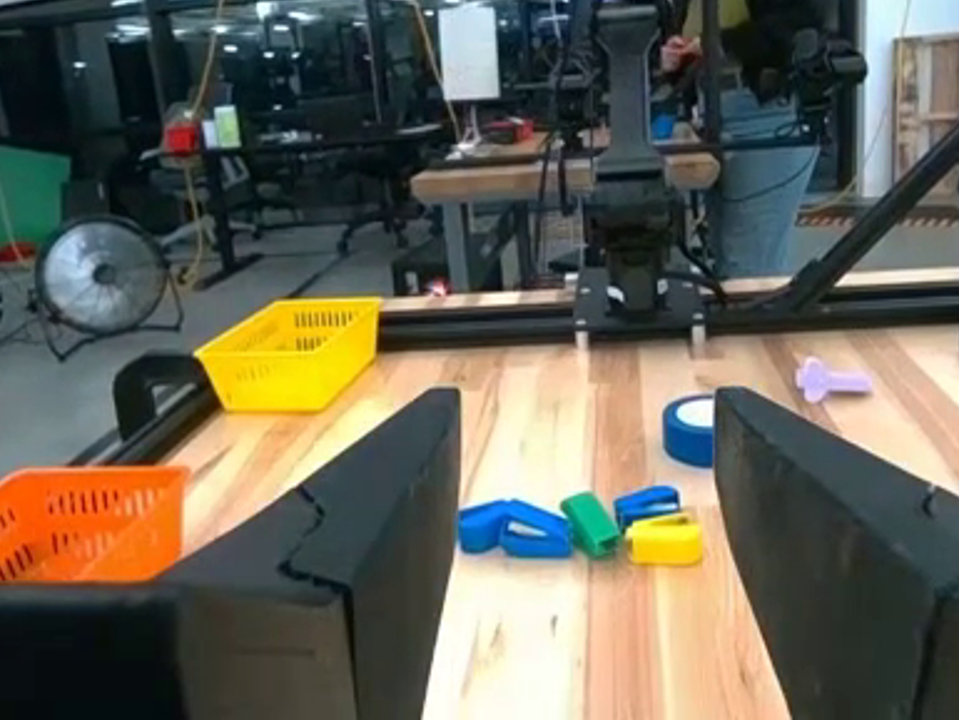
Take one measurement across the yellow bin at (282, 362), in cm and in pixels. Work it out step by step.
True size ≈ 15.8 cm
Edge pixels: (195, 355), (374, 355)
Apparent size = 374 - 195 = 179 px
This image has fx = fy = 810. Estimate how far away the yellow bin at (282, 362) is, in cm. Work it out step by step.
Depth = focal length · true size / apparent size = 810 · 15.8 / 179 = 71.5 cm
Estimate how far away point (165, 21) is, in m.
4.712
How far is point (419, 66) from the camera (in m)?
4.370
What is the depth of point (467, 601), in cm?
40.9
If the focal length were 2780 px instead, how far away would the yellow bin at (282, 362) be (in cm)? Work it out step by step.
Depth = focal length · true size / apparent size = 2780 · 15.8 / 179 = 245.4 cm
